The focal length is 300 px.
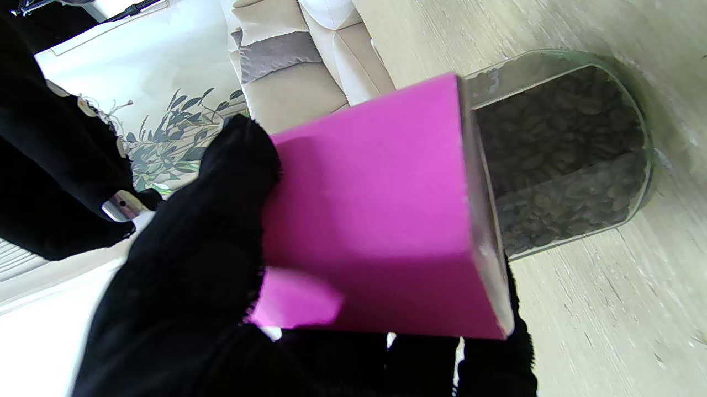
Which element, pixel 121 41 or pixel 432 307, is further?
pixel 121 41

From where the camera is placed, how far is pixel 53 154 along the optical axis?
0.412ft

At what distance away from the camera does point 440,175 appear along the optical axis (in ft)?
0.240

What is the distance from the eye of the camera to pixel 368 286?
0.264 ft

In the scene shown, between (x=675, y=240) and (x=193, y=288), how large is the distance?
0.224 meters

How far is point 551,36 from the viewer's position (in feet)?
0.609

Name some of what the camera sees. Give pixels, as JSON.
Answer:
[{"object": "bean-filled glass jar", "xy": [557, 151]}]

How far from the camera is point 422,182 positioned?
75 millimetres

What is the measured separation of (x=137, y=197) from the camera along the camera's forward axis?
153 mm

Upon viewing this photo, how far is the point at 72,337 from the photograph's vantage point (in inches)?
21.63

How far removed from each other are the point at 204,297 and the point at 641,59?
204 millimetres

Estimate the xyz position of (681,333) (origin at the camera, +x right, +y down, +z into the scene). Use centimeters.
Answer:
(19.6, 7.5, 16.9)

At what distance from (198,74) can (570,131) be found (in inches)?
32.19

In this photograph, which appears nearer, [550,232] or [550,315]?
[550,232]

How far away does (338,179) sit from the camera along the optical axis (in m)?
0.087

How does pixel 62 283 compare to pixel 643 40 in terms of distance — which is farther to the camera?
pixel 62 283

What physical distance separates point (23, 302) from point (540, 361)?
909 millimetres

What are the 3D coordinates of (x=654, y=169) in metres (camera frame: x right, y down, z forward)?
(0.159, -0.017, 0.150)
